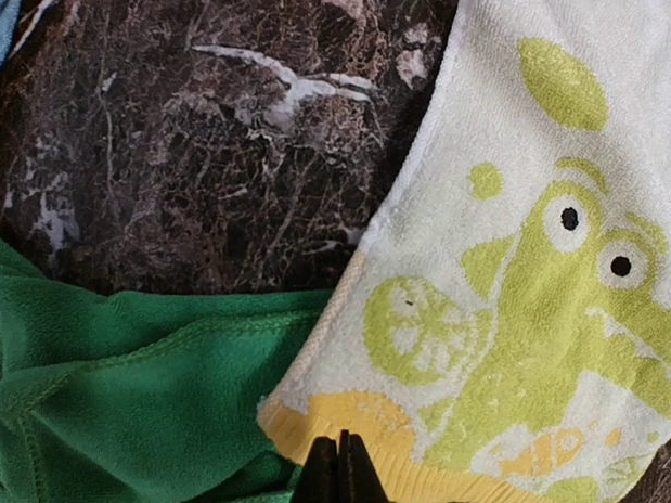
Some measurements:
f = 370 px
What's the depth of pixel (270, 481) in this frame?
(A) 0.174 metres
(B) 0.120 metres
B
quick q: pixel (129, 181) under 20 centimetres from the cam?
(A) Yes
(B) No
A
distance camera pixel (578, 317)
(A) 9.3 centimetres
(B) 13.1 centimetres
B
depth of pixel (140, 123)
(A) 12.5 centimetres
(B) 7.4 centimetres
A
